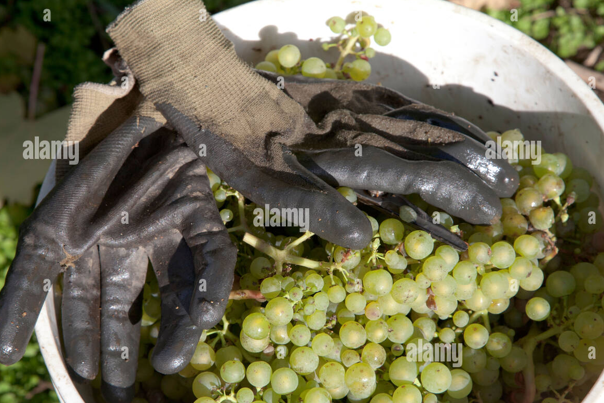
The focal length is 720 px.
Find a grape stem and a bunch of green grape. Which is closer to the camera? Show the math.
Grape stem: at (285, 254), depth: about 38.6 cm
Bunch of green grape: at (343, 45), depth: about 47.7 cm
Depths: 38.6 < 47.7
Closer to the camera: grape stem
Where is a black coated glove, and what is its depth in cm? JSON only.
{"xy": [119, 244], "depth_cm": 40.4}
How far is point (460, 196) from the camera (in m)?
0.394
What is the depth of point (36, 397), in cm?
56.2
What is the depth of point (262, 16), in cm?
46.5
